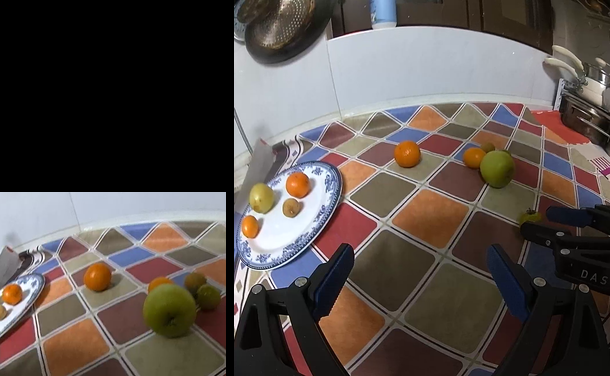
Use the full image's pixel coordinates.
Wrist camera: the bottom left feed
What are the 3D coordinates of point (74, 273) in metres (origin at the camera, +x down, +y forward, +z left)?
(-0.021, 0.366, 0.072)

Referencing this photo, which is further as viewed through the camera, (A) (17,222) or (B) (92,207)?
(A) (17,222)

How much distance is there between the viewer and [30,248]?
1.667 feet

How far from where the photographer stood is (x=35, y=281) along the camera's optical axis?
1.223ft

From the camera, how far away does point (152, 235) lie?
1.267 feet

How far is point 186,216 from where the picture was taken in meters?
0.370

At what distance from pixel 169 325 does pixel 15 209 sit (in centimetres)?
52.7

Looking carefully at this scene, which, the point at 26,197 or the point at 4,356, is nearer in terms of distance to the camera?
the point at 4,356

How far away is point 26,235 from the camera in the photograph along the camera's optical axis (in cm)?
52.4

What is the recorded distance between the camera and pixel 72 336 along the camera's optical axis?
8.60 inches

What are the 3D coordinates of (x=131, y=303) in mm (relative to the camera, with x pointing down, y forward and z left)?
(24, 240, -23)

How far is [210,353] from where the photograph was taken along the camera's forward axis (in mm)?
148

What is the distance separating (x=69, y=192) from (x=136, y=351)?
399 mm

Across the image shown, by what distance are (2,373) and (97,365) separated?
136 millimetres

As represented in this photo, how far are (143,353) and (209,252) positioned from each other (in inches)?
9.34

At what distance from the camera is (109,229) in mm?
420

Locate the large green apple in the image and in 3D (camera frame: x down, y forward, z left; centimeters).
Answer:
(169, 309), at (2.1, 15.7, -4.6)

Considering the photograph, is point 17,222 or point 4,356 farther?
point 17,222

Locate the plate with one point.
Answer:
(34, 287)
